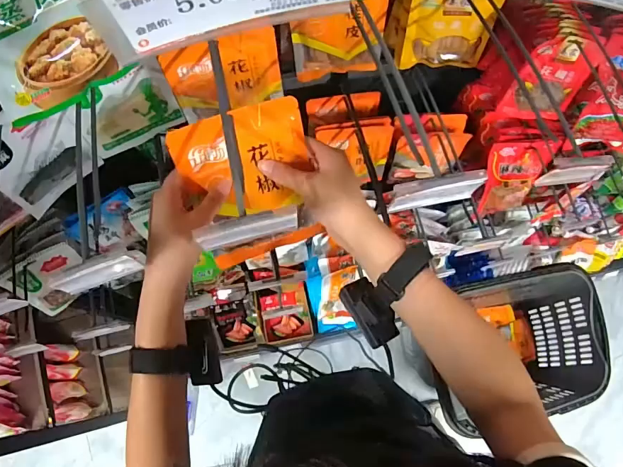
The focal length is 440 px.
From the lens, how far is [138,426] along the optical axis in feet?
1.136

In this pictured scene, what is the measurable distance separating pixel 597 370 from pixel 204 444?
124.2 cm

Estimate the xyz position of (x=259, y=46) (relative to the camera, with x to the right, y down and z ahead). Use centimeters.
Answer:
(-5.6, -21.7, 46.7)

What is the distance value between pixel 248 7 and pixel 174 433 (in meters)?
0.356

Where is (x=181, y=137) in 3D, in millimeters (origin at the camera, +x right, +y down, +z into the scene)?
(-121, -94, 395)

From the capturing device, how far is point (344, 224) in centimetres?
40.3

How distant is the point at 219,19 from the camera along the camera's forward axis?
132 mm

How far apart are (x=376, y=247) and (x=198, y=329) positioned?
187 mm

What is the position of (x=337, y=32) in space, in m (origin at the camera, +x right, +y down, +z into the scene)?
(0.036, -0.267, 0.533)

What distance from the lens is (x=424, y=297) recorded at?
0.379m

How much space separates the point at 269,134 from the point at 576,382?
1.117 meters

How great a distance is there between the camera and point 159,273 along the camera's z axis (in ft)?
1.219

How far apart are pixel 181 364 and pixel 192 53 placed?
0.332 metres

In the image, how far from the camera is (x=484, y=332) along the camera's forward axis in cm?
34.7

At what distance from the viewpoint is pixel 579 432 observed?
1309 mm

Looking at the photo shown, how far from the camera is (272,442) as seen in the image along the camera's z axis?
49.6 cm

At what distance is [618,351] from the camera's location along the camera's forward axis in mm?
1379
